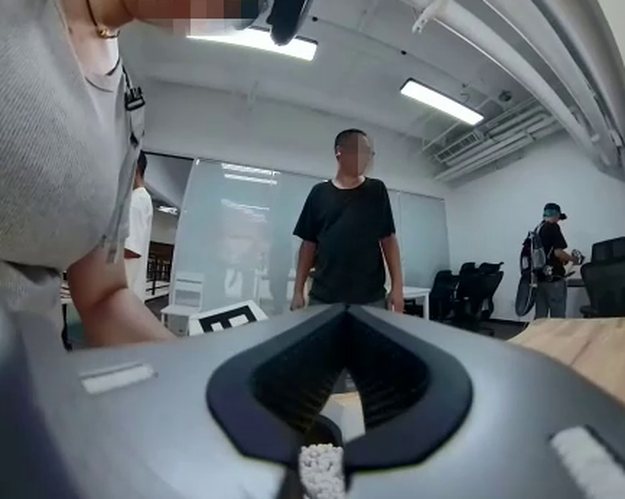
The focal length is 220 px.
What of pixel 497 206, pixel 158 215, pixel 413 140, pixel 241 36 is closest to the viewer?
pixel 241 36

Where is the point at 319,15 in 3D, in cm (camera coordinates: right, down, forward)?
(-3.4, -230.2, 140.5)

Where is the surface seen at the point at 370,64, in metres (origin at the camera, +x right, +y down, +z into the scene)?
(0.644, -2.241, 1.975)

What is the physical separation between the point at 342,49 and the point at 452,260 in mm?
3961

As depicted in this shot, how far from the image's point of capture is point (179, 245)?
9.206 ft

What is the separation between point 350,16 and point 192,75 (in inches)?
96.48

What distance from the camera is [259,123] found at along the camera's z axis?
297.5cm

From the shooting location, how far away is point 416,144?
138.82 inches

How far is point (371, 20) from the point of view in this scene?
52.85 inches

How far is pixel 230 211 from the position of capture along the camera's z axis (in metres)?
2.966

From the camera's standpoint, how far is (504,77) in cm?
148.2

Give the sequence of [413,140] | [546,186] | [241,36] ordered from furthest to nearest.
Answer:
[413,140] → [546,186] → [241,36]

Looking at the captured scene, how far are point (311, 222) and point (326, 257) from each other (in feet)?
0.652

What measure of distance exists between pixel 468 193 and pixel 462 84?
2063 millimetres

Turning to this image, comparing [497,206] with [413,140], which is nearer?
[497,206]

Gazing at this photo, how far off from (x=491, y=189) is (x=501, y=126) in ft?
3.645

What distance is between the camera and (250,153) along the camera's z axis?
2986 millimetres

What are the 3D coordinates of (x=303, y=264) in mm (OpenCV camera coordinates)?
(-46, 81, 1179)

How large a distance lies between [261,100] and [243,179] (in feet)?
4.434

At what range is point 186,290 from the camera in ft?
9.301

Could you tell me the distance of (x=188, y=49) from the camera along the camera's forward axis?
195.8cm

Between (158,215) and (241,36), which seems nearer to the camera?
(241,36)

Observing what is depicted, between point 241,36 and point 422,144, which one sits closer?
point 241,36
